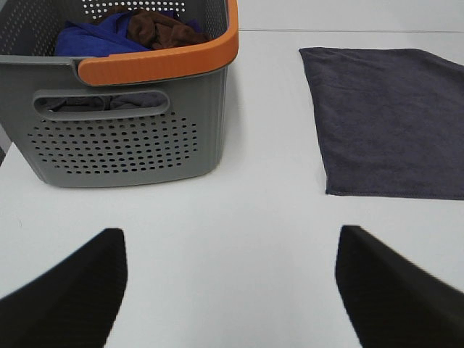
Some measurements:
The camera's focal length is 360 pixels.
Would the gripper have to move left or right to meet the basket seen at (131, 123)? left
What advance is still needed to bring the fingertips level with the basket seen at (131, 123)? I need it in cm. 24
